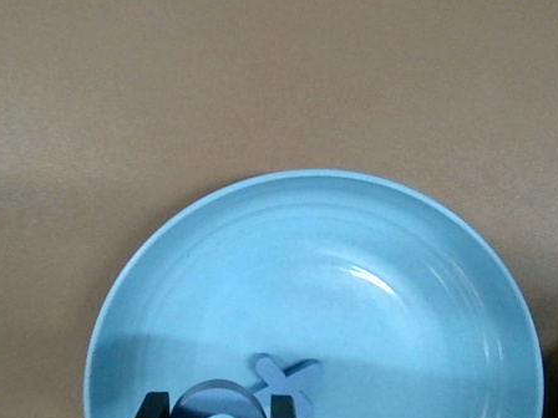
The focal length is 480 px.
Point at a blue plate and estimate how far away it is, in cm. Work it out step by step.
Position in the image: (340, 269)
Endpoints: (114, 283), (542, 373)
Size in the image = sqrt((542 - 114)^2 + (373 - 283)^2) = 437 px
Actual size ≈ 18.4 cm
Distance = focal length * actual size / size in the image = 480 * 18.4 / 437 = 20.2 cm
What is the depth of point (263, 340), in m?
0.23
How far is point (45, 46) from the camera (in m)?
0.22
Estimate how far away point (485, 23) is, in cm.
21.8
